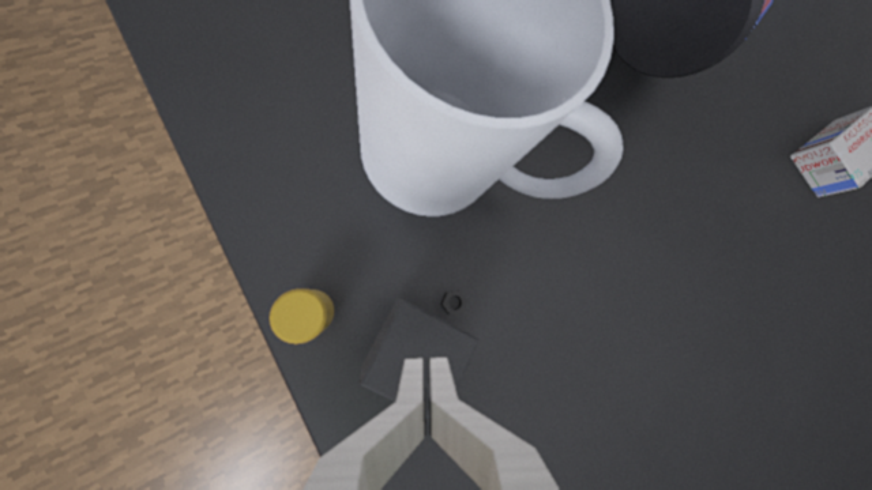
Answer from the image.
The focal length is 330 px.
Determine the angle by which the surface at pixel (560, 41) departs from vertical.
0 deg.

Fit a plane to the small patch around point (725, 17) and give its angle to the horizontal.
90 deg.

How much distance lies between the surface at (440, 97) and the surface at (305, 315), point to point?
15.3 centimetres.

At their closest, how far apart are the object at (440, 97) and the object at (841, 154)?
23.5 centimetres.

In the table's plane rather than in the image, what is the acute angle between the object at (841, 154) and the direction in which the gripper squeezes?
32 deg.

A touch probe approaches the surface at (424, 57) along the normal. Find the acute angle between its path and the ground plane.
0 deg.

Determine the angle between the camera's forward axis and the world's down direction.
14 deg.

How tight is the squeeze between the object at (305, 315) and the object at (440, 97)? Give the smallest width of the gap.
6.5 centimetres.

